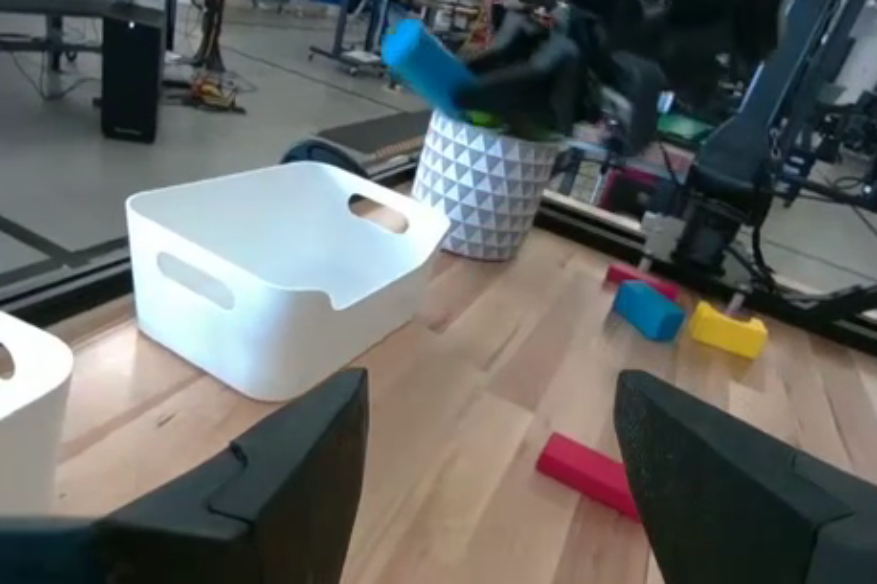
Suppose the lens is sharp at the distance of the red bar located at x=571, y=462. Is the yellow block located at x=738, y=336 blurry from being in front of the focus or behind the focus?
Behind the focus.
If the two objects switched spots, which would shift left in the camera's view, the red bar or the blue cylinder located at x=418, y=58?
The red bar.
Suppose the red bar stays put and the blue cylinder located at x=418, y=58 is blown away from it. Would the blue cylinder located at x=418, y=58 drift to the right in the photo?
No.
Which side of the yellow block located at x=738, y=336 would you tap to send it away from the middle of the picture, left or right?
Left.
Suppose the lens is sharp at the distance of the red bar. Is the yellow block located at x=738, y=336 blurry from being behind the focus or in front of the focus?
Behind the focus.
